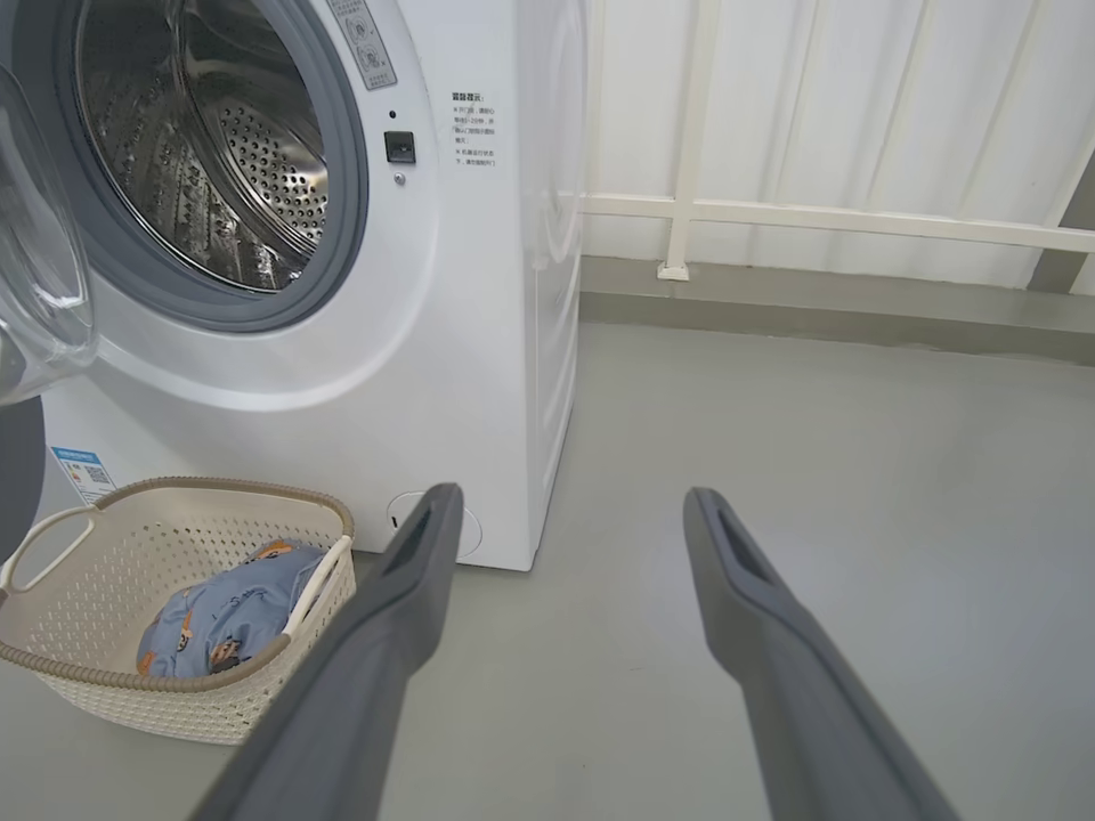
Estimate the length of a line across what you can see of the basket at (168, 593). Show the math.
True size ~ 23.9 cm
Opposite edges: (141, 729), (192, 478)
Apparent size = sqrt((192 - 141)**2 + (729 - 478)**2) = 256 px
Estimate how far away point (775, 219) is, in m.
1.152
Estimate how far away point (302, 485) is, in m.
0.599
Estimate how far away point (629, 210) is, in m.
1.192
